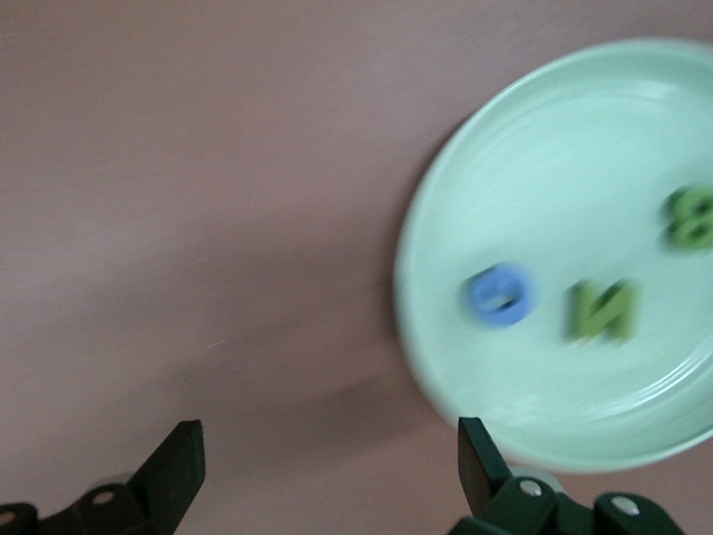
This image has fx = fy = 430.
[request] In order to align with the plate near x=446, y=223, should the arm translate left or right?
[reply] Pretty sure it's right.
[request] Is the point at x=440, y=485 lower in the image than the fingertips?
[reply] Yes.
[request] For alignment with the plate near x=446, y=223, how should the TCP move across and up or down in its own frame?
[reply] Move the gripper 53 millimeters to the right and 76 millimeters up.
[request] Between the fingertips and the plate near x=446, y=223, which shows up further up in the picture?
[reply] The plate near x=446, y=223 is further up in the picture.
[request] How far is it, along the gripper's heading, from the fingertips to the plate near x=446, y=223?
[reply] 53 millimeters.
